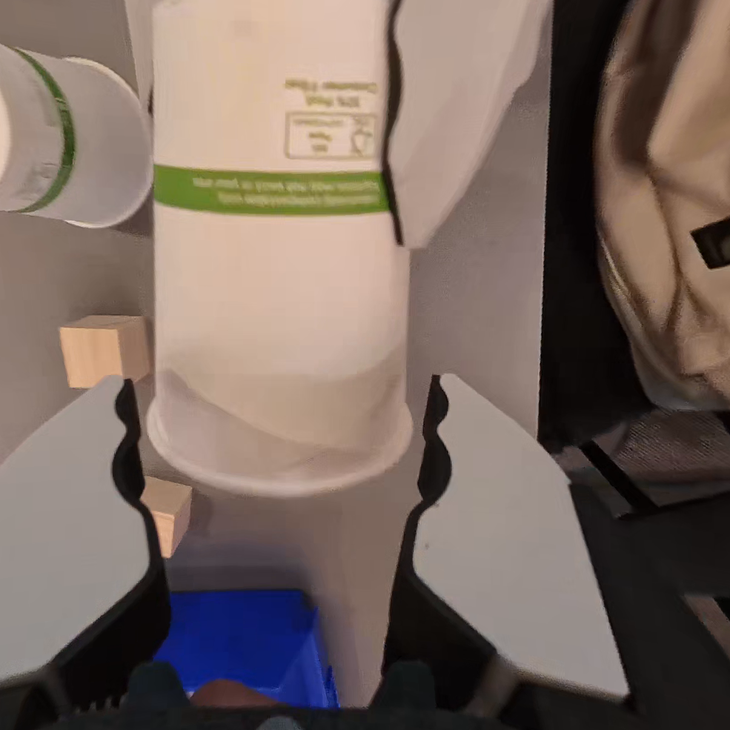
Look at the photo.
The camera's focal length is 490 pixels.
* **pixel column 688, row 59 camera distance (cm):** 33.0
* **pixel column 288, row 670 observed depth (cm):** 28.6
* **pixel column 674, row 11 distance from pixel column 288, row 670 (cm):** 46.1
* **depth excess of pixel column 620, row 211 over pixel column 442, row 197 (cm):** 27.0
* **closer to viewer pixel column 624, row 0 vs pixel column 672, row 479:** pixel column 624, row 0
